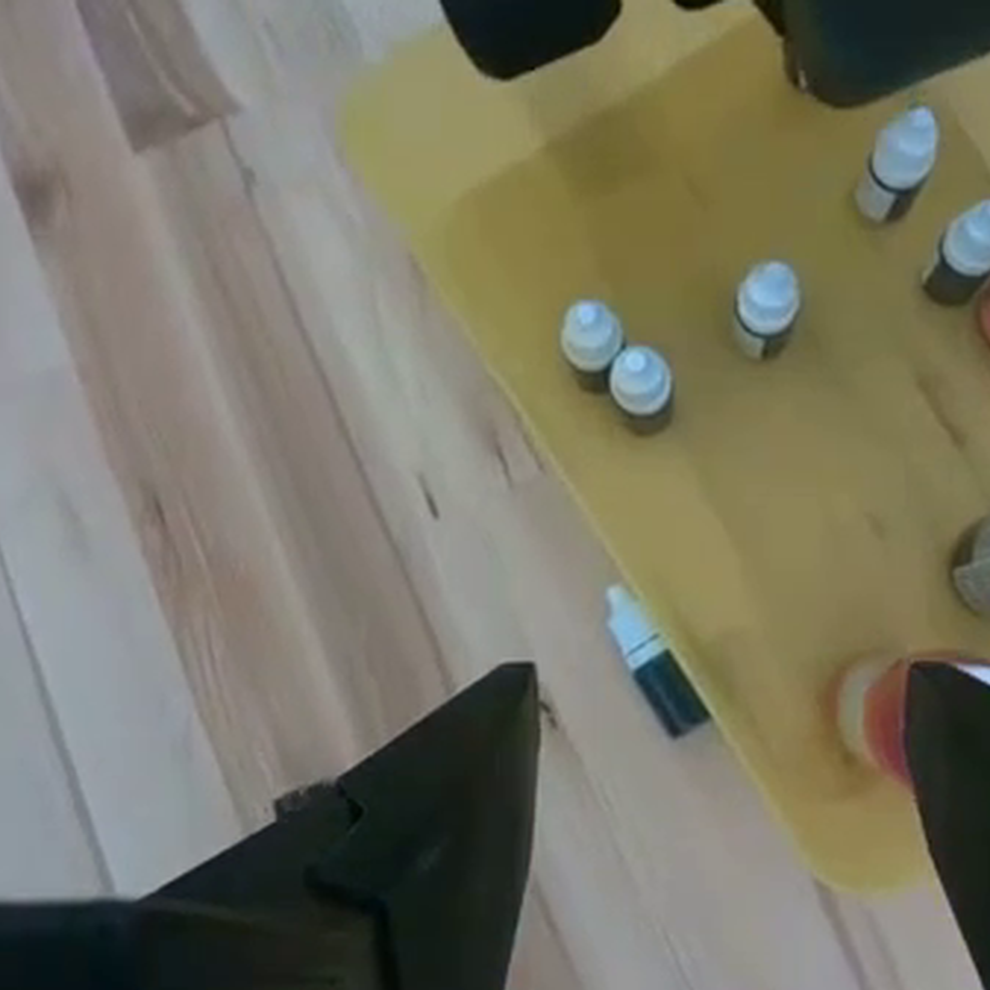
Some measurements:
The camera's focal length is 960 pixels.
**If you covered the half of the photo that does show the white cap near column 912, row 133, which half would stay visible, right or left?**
left

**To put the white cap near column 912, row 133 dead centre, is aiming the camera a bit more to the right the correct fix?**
yes

